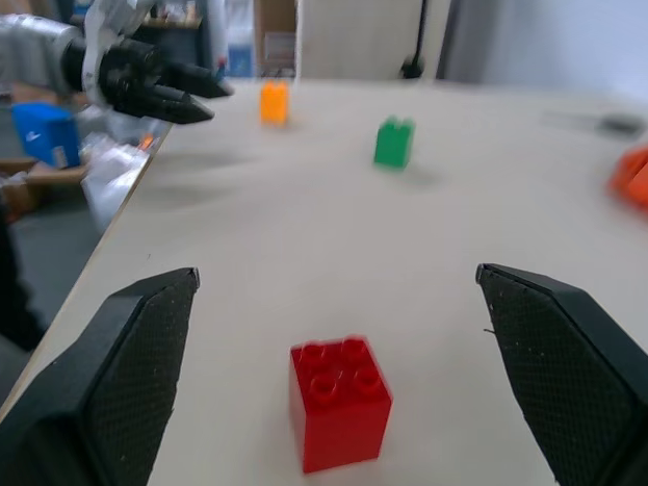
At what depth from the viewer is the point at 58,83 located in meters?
0.360

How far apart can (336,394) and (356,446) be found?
0.089 feet

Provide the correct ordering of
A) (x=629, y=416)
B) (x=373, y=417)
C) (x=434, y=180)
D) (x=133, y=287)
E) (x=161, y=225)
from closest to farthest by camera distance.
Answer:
1. (x=629, y=416)
2. (x=133, y=287)
3. (x=373, y=417)
4. (x=161, y=225)
5. (x=434, y=180)

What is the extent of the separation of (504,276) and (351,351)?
76mm

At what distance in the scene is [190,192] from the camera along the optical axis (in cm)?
34.0

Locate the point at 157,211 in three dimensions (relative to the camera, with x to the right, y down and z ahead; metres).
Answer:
(-0.127, -0.024, 0.312)

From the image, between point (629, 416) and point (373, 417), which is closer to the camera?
point (629, 416)

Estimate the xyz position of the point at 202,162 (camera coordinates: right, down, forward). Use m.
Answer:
(-0.116, -0.077, 0.391)

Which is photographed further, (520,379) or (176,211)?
(176,211)

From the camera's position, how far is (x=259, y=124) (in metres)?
0.500

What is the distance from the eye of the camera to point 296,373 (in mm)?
147

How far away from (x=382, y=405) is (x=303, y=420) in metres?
0.028

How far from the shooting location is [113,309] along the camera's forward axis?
0.236ft

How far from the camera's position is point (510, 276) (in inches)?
3.59

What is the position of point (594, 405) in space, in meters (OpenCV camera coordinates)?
(0.042, 0.025, 0.063)

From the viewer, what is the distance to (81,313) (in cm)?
21.7

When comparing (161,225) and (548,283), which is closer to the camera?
(548,283)

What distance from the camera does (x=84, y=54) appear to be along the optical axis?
348 mm

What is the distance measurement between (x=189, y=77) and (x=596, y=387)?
429mm

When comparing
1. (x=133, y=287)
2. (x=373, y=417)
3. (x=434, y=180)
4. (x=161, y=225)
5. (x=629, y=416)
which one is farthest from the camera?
(x=434, y=180)

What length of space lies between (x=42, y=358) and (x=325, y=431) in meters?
0.141

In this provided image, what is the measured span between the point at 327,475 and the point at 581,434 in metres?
0.110

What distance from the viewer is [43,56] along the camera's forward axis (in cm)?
34.9
